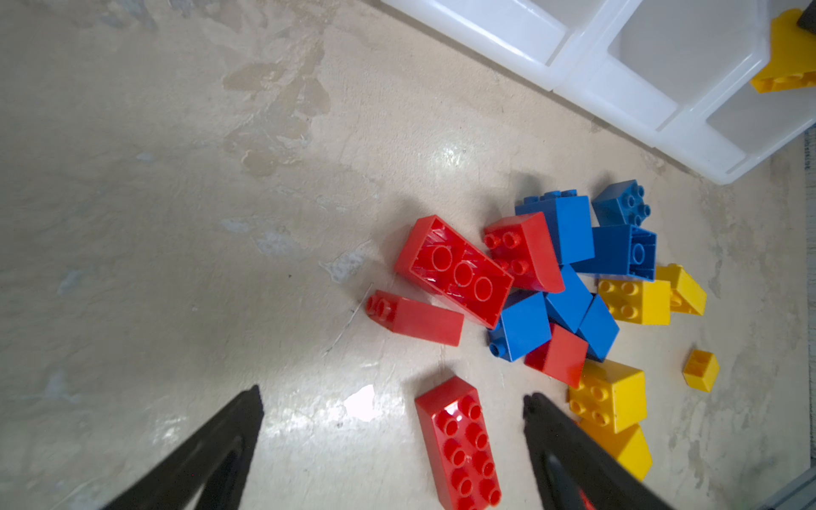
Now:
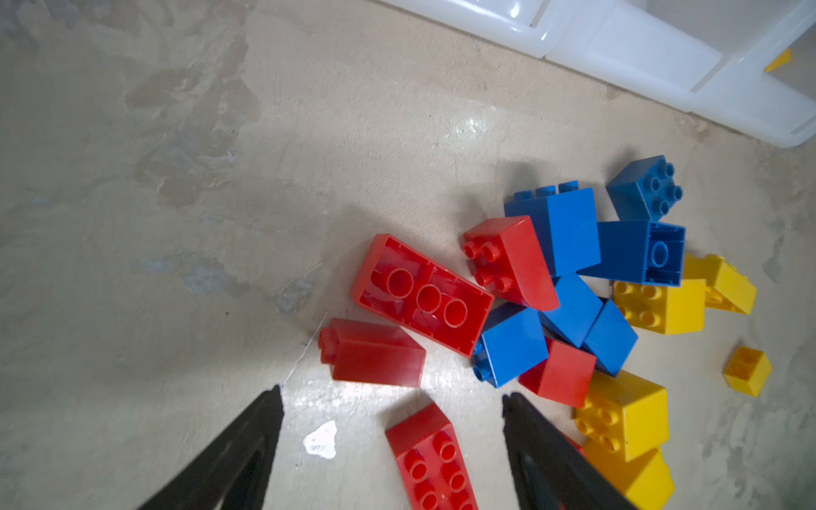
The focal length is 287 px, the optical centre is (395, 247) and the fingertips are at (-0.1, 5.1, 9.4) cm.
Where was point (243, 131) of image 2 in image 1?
[315, 120]
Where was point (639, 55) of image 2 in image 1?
[621, 97]
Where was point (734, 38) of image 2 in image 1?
[686, 92]
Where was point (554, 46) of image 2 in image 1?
[561, 82]
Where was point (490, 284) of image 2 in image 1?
[509, 268]
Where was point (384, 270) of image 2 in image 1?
[430, 245]
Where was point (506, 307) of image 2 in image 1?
[517, 293]
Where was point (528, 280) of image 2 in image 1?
[541, 264]
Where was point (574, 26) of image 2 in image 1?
[577, 69]
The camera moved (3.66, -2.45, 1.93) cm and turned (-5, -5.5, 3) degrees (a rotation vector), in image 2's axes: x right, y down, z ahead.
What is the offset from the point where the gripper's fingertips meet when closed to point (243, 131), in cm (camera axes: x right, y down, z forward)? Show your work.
Same point in image 1: (315, 120)
Lens distortion: small
Without the rotation = (315, 120) rotated by (5, 5.5, -3) degrees = (334, 96)
Parallax in x = 334 − 243 = 91 px
Pixels from centre = 334 − 395 = -61 px
Depth = (focal length × move right − pixels from centre × move ahead) / parallax = (287 × 3.66 − (-61) × 1.93) / 91 = (1050.42 − (-117.73)) / 91 = 1168.15 / 91 = 12.8 cm
Right of the camera ≈ -6.7 cm
Down from the camera ≈ -4.9 cm
Offset = (right, down, depth) − fingertips = (-6.7, -4.9, 12.8) − (-0.1, 5.1, 9.4) = (-6.6, -10.0, 3.4) cm
Between the fingers? no
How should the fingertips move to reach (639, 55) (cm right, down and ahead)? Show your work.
Same point in image 1: (621, 97)
Lens distortion: small
Without the rotation = (621, 97) rotated by (5, 5.5, -3) degrees = (674, 34)
Parallax in x = 674 − 639 = 35 px
Pixels from centre = 674 − 395 = 279 px
Depth = (focal length × move right − pixels from centre × move ahead) / parallax = (287 × 3.66 − 279 × 1.93) / 35 = (1050.42 − 538.47) / 35 = 511.95 / 35 = 14.6 cm
Right of the camera ≈ 12.5 cm
Down from the camera ≈ -9.2 cm
Offset = (right, down, depth) − fingertips = (12.5, -9.2, 14.6) − (-0.1, 5.1, 9.4) = (12.6, -14.3, 5.2) cm
Between the fingers? no
